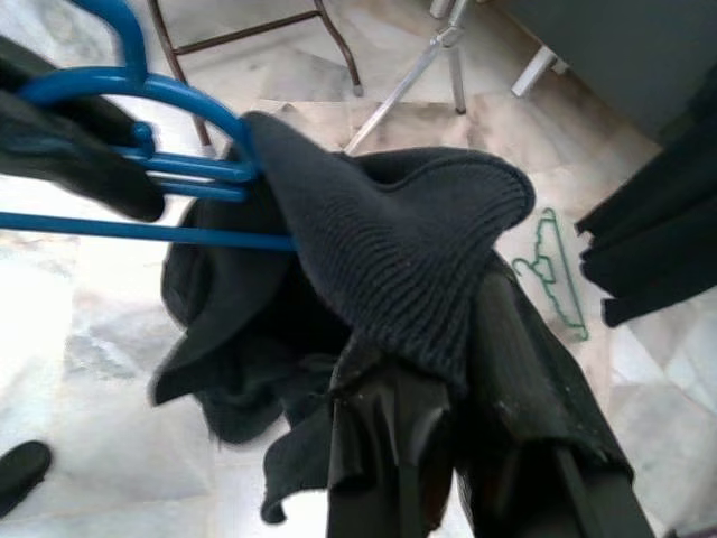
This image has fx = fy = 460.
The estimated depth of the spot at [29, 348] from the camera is 78 centimeters.
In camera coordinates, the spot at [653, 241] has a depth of 78 centimeters.
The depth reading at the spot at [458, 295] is 6 centimeters.
